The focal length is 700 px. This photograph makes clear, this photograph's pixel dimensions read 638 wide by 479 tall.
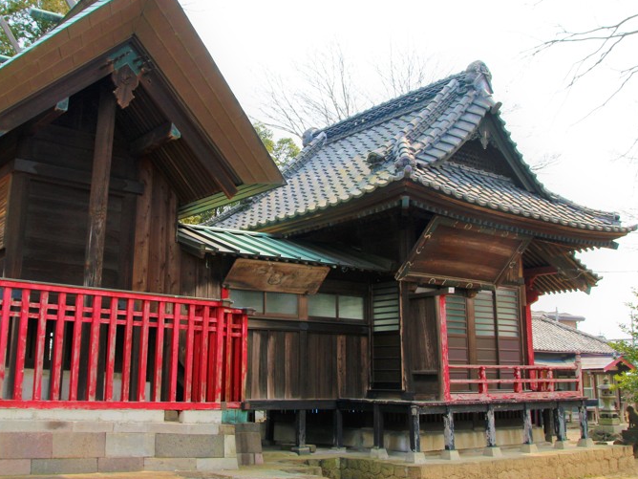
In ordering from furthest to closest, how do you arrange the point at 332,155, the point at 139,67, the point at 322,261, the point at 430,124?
the point at 332,155 > the point at 430,124 > the point at 322,261 > the point at 139,67

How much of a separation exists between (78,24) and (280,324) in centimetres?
600

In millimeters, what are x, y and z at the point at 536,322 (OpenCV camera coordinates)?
(12274, 4669, 40529)

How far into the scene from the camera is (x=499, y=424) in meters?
14.3

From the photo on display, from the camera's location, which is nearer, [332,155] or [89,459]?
[89,459]

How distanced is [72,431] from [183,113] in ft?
13.9

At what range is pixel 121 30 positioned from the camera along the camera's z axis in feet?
27.0

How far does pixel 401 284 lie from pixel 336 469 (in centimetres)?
335

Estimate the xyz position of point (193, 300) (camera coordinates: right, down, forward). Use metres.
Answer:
(-1.50, 0.73, 8.29)

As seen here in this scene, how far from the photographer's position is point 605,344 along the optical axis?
41090 millimetres

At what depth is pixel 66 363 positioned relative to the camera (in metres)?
8.99

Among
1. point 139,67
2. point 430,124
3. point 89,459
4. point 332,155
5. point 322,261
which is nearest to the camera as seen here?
point 89,459

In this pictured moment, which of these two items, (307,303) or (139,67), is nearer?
(139,67)

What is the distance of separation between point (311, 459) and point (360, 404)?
1.35 meters

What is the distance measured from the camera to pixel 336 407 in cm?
1229

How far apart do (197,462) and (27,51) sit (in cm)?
491

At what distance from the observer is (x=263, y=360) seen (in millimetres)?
11454

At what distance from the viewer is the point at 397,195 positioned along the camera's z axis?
38.4ft

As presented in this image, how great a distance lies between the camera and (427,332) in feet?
40.6

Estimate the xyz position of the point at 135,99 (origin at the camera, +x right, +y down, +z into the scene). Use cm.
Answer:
(-251, -190, 931)

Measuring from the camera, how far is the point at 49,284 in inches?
277

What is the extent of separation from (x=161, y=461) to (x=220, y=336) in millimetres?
1602

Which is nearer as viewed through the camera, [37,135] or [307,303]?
[37,135]
